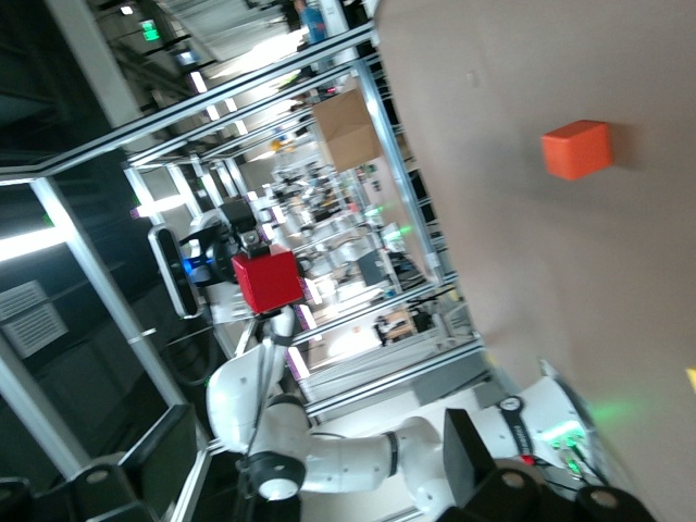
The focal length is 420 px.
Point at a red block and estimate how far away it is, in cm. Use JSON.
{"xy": [579, 147], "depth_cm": 45.5}
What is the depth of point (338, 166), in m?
2.280
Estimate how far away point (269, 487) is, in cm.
61.9
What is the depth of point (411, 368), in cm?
166.0
